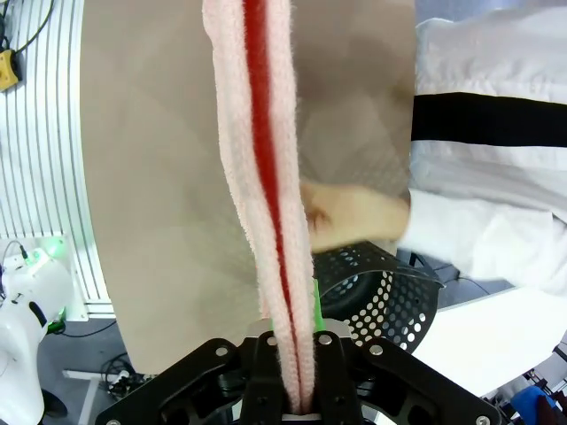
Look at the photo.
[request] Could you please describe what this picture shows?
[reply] A black gripper holds a strip of pale pink fabric with a red stripe above a brown surface, while a person in white sleeves reaches in near a black perforated basket and part of a white robot is visible at the left.
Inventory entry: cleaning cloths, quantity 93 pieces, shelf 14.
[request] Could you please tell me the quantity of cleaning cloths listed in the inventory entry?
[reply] The entry lists 93 pieces.
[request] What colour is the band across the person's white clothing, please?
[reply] The band is black.
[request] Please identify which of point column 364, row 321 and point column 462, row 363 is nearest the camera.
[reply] point column 364, row 321
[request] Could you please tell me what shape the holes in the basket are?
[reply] Small and round.
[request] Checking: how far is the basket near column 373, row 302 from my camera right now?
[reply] about 63.3 cm
